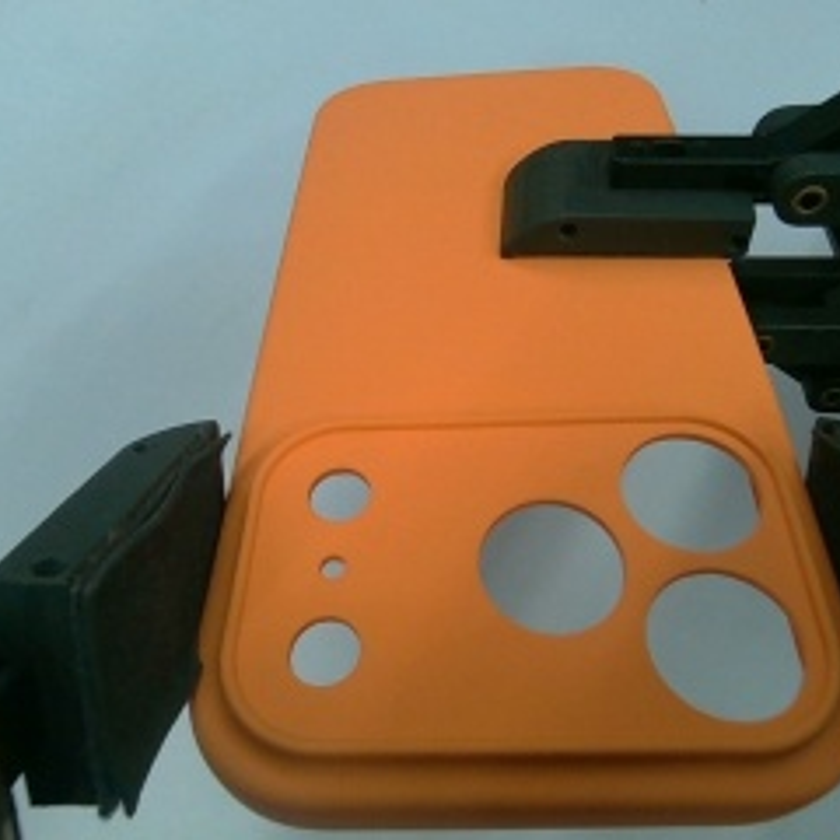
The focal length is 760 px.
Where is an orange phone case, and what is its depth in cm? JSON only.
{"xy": [474, 376], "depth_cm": 9.4}
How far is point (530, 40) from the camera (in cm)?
36.1
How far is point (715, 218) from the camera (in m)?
0.104
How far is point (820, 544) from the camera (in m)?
0.083
